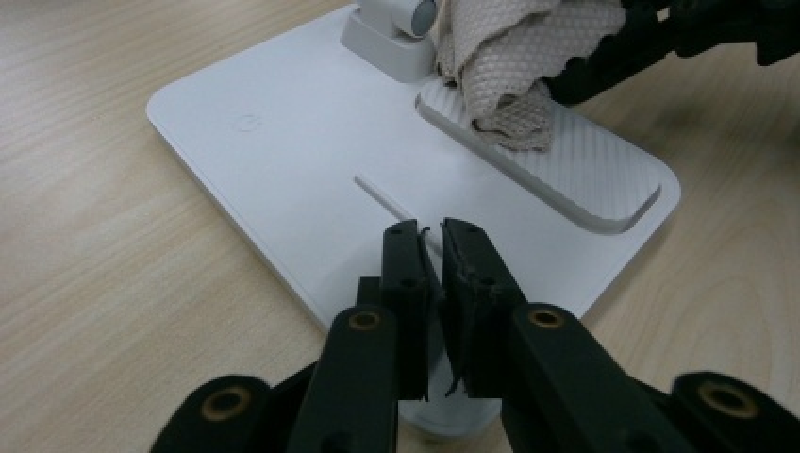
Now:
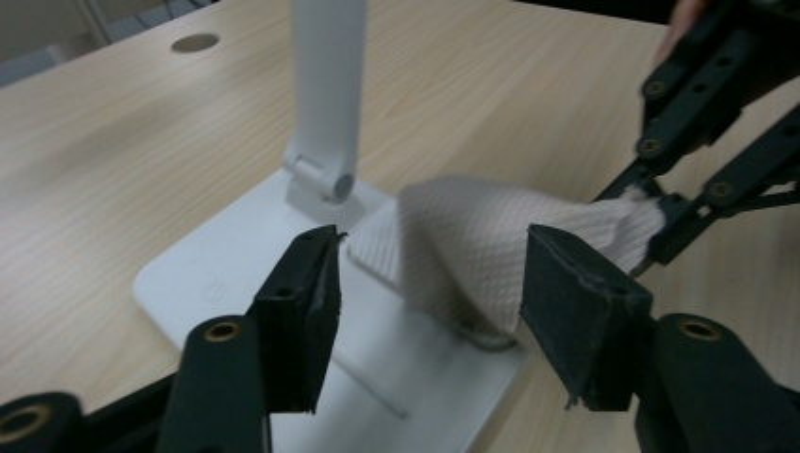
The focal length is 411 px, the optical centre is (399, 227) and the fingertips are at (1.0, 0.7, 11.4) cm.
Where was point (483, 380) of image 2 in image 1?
[594, 262]
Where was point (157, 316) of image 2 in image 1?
[176, 144]
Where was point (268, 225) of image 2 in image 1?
[317, 64]
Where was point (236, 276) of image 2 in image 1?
[274, 110]
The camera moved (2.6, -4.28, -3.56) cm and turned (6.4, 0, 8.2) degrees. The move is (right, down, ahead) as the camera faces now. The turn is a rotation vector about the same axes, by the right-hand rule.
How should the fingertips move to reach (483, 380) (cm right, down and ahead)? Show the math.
In image 1: (594, 262)
Lens distortion: small
Without the rotation = (594, 262) rotated by (-6.4, 0, -8.2) degrees = (603, 280)
Disparity in x = 603 - 483 = 120 px
Pixels from centre = 603 - 399 = 204 px
Depth = (focal length * move right - pixels from centre * move ahead) / disparity = (411 * 2.6 - 204 * (-3.56)) / 120 = (1068.6 - (-726.24)) / 120 = 1794.84 / 120 = 15.0 cm
Right of the camera = (x - centre x) * depth / focal length = (483 - 399) * 15.0 / 411 = 3.1 cm
Down from the camera = (y - centre y) * depth / focal length = (380 - 227) * 15.0 / 411 = 5.6 cm
Offset = (right, down, depth) - fingertips = (3.1, 5.6, 15.0) - (1.0, 0.7, 11.4) = (2.1, 4.9, 3.6) cm
Would the fingertips close on that exact spot? no
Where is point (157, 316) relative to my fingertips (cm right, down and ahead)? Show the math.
In image 1: (176, 144)
Lens distortion: small
Without the rotation = (176, 144) rotated by (-6.4, 0, -8.2) degrees = (172, 223)
Disparity in y = 223 - 316 = -93 px
Pixels from centre = 223 - 227 = -4 px
Depth = (focal length * move down - pixels from centre * move ahead) / disparity = (411 * (-4.28) - (-4) * (-3.56)) / (-93) = (-1759.08 - 14.24) / (-93) = -1773.32 / (-93) = 19.1 cm
Right of the camera = (x - centre x) * depth / focal length = (157 - 399) * 19.1 / 411 = -11.2 cm
Down from the camera = (y - centre y) * depth / focal length = (316 - 227) * 19.1 / 411 = 4.1 cm
Offset = (right, down, depth) - fingertips = (-11.2, 4.1, 19.1) - (1.0, 0.7, 11.4) = (-12.2, 3.4, 7.7) cm
Would the fingertips close on that exact spot? no
